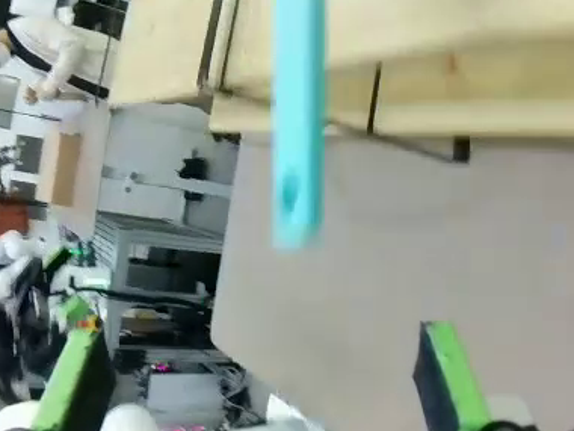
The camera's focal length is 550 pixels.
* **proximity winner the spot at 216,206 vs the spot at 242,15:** The spot at 242,15.
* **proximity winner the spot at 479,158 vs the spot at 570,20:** The spot at 570,20.
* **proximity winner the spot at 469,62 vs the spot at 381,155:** The spot at 469,62.
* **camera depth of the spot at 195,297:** 2431 mm.
